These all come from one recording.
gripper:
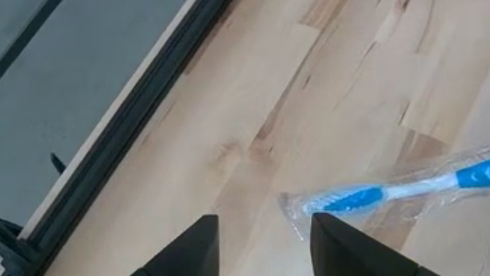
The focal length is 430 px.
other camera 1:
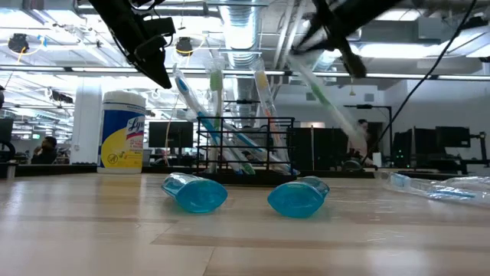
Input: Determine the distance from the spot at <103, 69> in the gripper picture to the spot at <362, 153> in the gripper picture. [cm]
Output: 148.9 cm
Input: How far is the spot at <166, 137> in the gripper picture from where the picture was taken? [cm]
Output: 36.3 cm
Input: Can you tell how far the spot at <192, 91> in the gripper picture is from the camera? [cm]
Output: 37.7 cm
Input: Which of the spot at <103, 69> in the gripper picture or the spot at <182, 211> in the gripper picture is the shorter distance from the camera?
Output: The spot at <182, 211> in the gripper picture
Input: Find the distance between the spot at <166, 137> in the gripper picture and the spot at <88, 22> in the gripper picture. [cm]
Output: 159.3 cm
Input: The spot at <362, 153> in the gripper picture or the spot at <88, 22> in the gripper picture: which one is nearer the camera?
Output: The spot at <362, 153> in the gripper picture
